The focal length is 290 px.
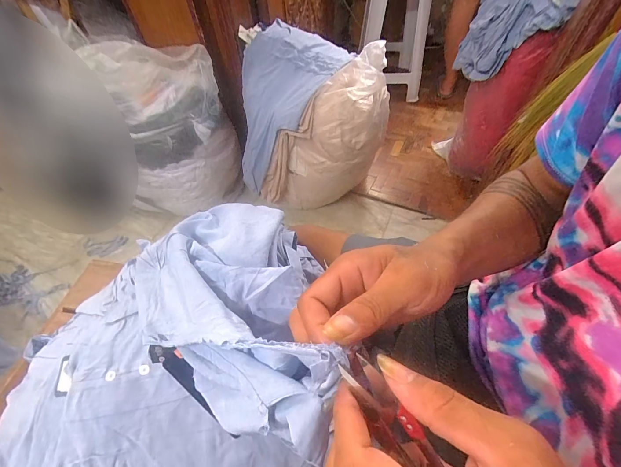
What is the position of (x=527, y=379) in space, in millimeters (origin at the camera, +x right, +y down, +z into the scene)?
(197, 132, 266)

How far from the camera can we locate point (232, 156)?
48.95 inches

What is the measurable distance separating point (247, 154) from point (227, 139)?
11.9cm

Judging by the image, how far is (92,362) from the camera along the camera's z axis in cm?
34.9

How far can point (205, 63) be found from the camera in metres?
0.96

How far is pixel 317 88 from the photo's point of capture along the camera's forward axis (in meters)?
0.95

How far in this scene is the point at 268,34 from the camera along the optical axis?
1063 mm

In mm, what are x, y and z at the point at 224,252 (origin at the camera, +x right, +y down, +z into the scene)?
(-109, 24, 376)

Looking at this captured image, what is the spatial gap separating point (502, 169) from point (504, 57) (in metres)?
0.33

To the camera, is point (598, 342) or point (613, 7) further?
point (613, 7)

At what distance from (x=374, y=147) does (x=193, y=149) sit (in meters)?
0.65

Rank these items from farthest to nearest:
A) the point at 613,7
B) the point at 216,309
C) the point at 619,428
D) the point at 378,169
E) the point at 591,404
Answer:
the point at 378,169 → the point at 613,7 → the point at 216,309 → the point at 591,404 → the point at 619,428

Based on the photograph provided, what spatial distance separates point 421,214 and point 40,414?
125.5 cm

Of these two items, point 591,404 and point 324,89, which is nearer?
point 591,404

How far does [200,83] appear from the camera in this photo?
3.209 feet

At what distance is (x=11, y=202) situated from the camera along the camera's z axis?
142.7cm

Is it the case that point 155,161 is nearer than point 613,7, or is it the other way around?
point 613,7

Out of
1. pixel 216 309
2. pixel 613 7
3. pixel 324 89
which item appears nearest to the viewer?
pixel 216 309

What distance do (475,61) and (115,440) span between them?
4.084 ft

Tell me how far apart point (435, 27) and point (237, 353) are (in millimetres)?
2481

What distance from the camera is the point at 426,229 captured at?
120.8 centimetres

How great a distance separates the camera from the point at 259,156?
106.1cm

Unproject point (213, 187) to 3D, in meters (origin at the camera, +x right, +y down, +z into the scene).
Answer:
(-0.396, -0.187, 1.201)
